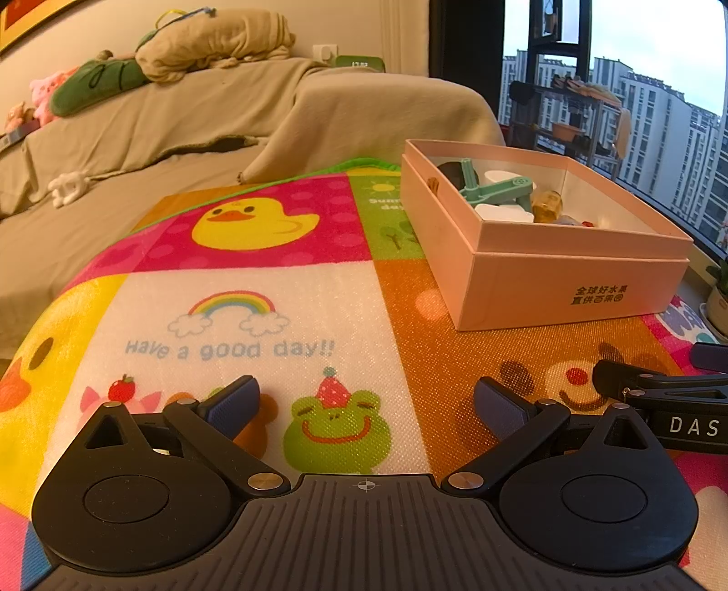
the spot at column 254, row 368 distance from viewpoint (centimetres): 16.3
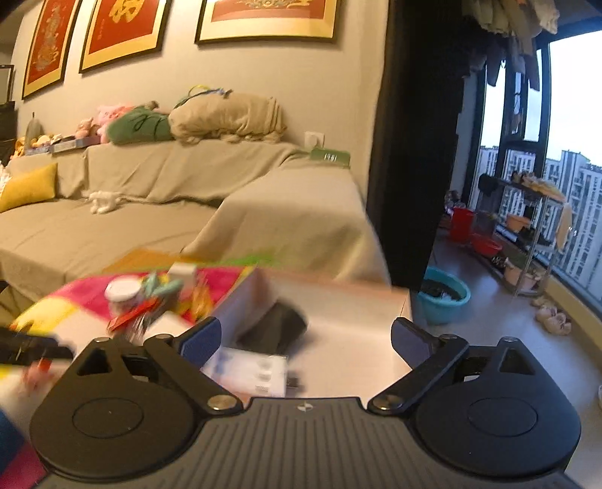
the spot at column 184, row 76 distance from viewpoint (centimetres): 108.5
